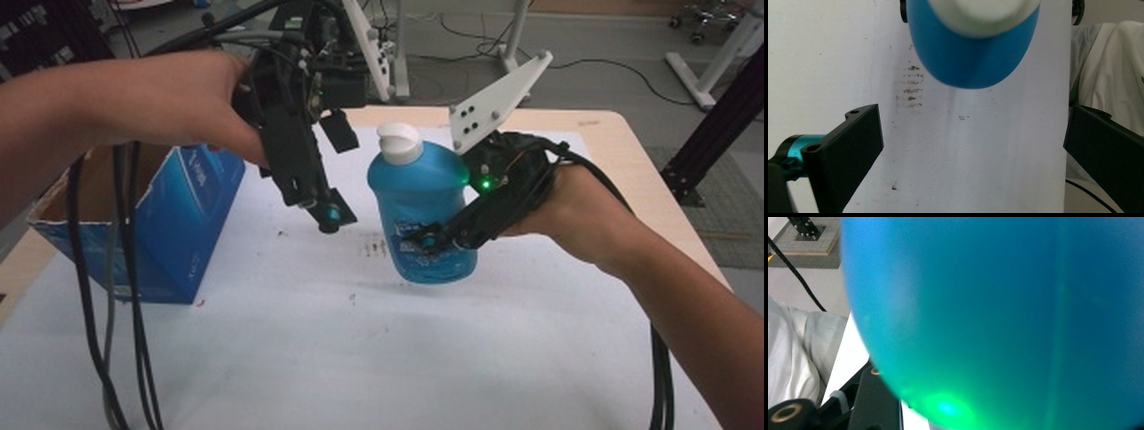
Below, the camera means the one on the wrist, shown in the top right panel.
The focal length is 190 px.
Measured from the camera, the farther of the light sleeve at column 1105, row 66 and the point at column 998, row 168 is the light sleeve at column 1105, row 66.
The photo places the point at column 967, row 143 at a depth of 29cm.
The distance between the lens and the point at column 931, row 85 is 29cm.
The depth of the point at column 959, row 123 is 29cm.
The point at column 874, row 12 lies at roughly 29cm from the camera.
The camera is separated from the point at column 770, row 142 by 28cm.
